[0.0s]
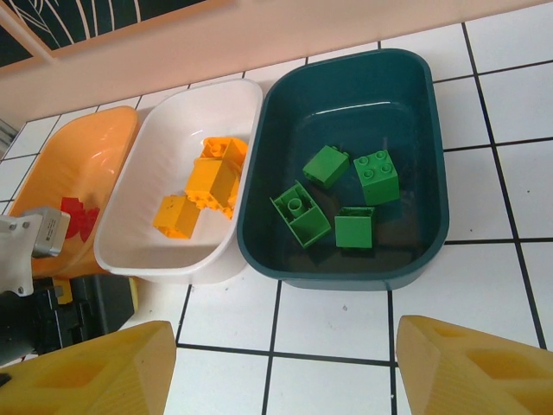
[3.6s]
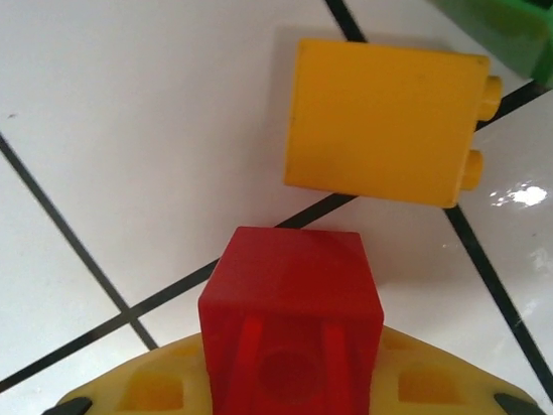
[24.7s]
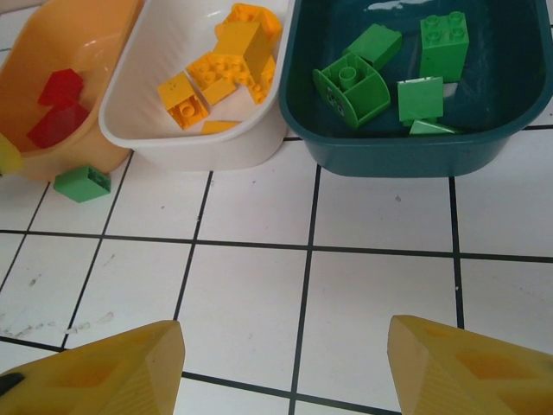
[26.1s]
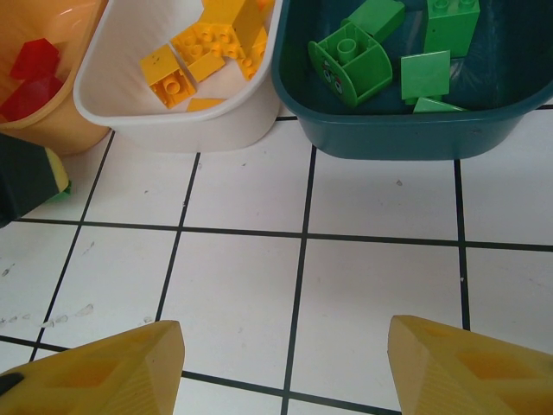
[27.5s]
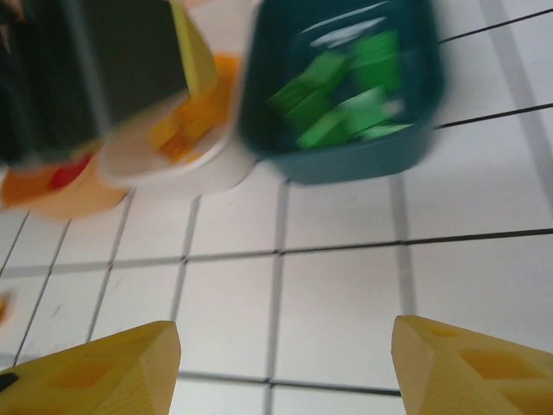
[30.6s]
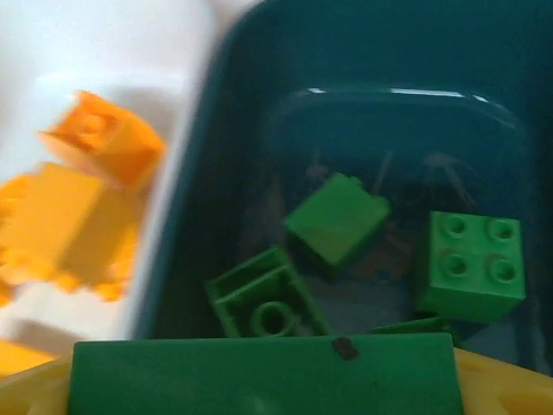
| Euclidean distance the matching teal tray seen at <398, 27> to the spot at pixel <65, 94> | 20.2 cm |
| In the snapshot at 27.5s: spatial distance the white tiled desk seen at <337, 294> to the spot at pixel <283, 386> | 7.6 cm |
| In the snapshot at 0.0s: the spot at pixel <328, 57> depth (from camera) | 46.9 cm |
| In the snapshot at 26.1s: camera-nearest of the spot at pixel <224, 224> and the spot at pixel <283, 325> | The spot at pixel <283, 325> |
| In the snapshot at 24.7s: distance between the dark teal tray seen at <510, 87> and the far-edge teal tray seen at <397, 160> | 10.3 cm |
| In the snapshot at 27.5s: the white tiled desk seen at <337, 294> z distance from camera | 25.5 cm |
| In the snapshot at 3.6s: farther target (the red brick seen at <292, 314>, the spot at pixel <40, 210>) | The spot at pixel <40, 210> |
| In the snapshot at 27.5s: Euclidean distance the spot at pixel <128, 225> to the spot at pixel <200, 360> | 18.2 cm |
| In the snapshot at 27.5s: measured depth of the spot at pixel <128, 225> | 38.3 cm |
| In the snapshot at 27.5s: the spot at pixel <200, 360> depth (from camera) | 27.6 cm |
